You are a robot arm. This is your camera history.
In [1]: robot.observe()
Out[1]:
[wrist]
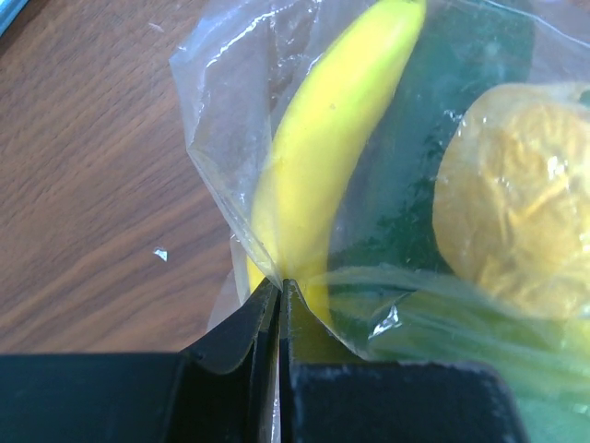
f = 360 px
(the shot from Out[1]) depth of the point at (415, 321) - 0.181 metres.
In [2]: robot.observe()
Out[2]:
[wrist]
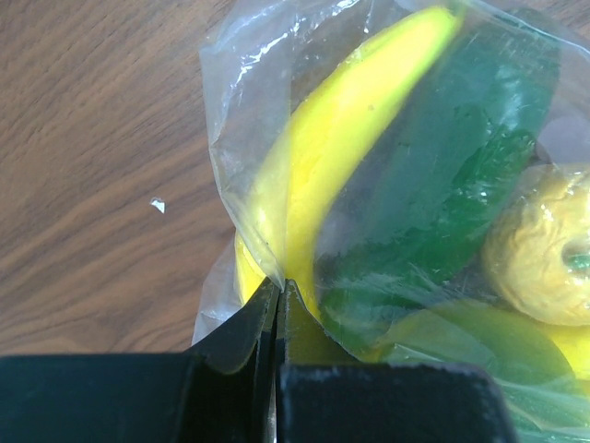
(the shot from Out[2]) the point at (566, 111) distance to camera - 0.142 metres.
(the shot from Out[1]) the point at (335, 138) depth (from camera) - 0.150 metres.
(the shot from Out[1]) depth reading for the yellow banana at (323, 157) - 0.152 metres.
